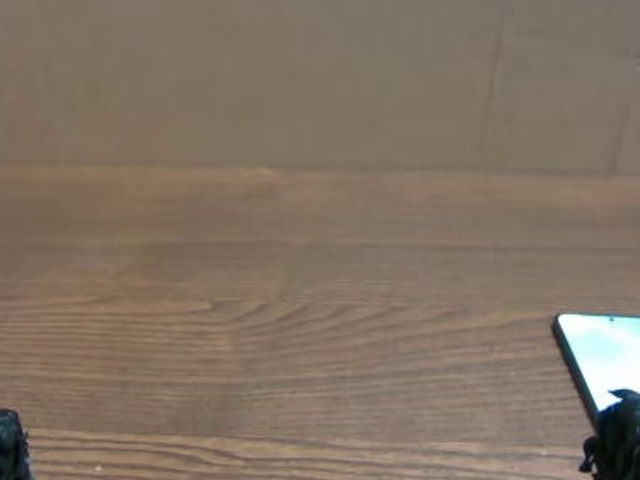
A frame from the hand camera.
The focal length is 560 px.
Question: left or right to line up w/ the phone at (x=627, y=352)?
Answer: Right.

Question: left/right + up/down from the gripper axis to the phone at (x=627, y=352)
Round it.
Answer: Right 21 centimeters; down 14 centimeters.

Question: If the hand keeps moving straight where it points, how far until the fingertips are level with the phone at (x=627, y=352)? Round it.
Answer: Approximately 21 centimeters.

